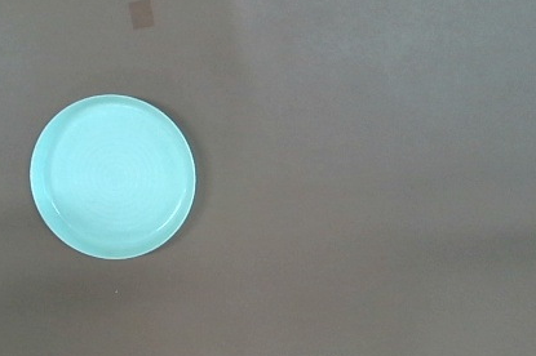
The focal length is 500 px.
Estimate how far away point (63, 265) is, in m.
0.59
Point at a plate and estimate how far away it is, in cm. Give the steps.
Position in the image: (113, 164)
Opposite edges: (30, 176), (195, 176)
Size in pixels = 195 - 30 = 165 px
Actual size ≈ 18.6 cm
Distance = focal length × actual size / size in pixels = 500 × 18.6 / 165 = 56.4 cm
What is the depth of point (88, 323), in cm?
60.0
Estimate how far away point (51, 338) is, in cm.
60.5
